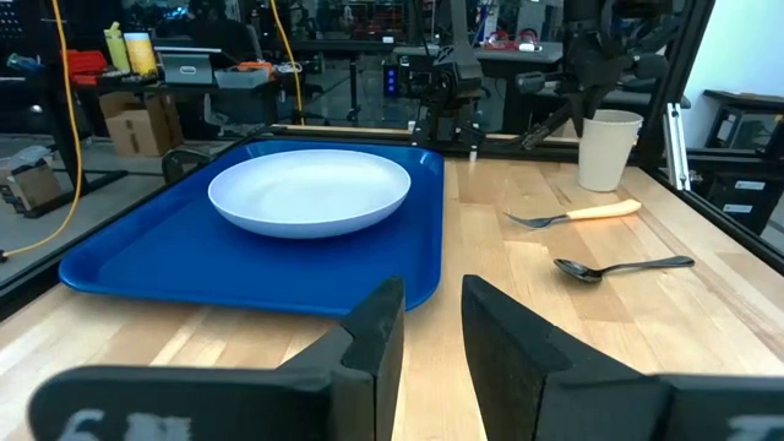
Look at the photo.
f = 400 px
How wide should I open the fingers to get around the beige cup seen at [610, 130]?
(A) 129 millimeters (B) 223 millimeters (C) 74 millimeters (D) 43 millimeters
C

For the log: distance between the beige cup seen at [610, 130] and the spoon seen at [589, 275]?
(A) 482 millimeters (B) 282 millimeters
B

